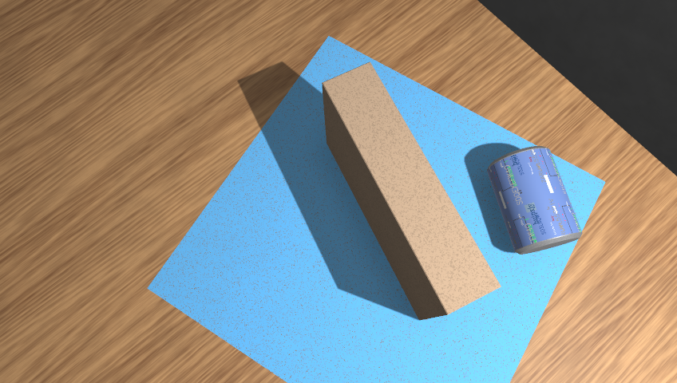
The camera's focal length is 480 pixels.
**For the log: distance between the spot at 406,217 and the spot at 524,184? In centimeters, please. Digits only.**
17.7

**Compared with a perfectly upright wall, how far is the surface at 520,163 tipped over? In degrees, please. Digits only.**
68

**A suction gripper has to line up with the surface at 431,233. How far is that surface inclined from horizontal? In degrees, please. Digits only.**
0

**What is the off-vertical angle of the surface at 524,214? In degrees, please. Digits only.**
46

